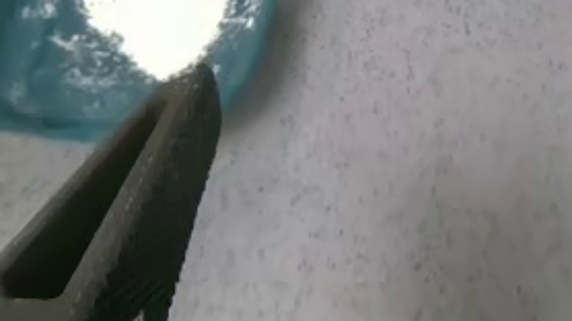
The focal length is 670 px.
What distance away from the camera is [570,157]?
0.410 metres

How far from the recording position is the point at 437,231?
40.1 centimetres

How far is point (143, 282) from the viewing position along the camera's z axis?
0.094 meters

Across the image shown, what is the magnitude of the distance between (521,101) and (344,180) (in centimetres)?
13.0

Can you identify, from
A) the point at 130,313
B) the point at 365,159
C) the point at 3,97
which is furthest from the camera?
the point at 3,97

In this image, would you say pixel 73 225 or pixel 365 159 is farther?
pixel 365 159

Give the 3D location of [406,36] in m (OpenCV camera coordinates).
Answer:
(0.085, -0.087, 0.456)

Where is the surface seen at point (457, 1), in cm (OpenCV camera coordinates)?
(12.4, -11.5, 46.3)

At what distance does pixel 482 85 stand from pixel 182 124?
1.191ft

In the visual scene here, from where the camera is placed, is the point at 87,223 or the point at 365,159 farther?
the point at 365,159

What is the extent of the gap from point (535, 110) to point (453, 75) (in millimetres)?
60

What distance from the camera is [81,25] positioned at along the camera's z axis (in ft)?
1.568

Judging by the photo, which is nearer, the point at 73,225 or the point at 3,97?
the point at 73,225

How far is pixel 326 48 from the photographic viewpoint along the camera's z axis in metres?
0.459

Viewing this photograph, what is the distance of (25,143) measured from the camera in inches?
17.84

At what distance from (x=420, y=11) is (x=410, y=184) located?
131mm

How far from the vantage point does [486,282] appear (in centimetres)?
38.7

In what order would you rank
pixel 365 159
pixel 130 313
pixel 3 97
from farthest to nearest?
pixel 3 97, pixel 365 159, pixel 130 313

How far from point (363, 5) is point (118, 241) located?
1.334 feet

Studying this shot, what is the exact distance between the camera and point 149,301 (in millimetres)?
96

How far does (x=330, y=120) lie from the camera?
43.7 cm

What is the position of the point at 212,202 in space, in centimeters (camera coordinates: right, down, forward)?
(-4.2, 2.5, 42.4)

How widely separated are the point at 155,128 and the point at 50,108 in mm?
373
